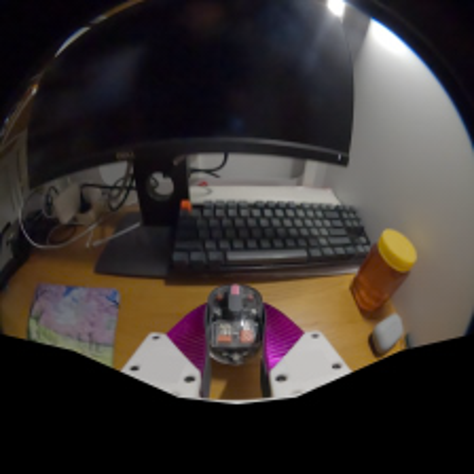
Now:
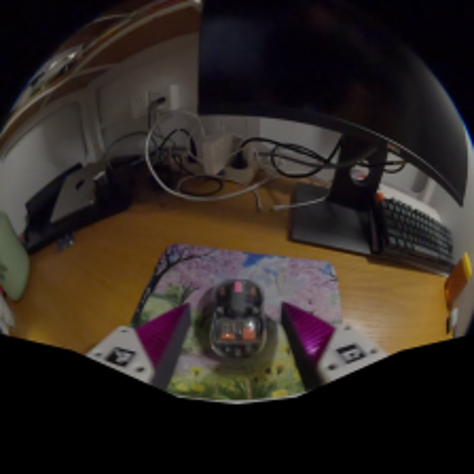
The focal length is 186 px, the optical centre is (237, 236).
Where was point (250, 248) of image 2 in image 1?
[70, 282]
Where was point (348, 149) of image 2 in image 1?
[140, 169]
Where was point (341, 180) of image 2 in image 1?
[144, 201]
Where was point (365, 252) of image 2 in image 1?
[160, 274]
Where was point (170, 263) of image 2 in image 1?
[36, 296]
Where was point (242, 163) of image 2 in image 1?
[85, 207]
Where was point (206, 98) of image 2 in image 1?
[31, 177]
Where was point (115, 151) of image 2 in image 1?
[30, 206]
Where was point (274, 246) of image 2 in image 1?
[83, 279]
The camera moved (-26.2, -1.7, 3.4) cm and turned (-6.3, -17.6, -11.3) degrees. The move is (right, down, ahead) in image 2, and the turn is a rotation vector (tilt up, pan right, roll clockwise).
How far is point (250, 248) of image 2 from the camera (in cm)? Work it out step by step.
Match in image 1: (70, 282)
Lens distortion: too large to triangulate
Depth by eye ≈ 28.6 cm
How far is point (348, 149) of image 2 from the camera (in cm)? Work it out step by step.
Match in image 1: (140, 169)
Lens distortion: too large to triangulate
Depth by eye ≈ 26.7 cm
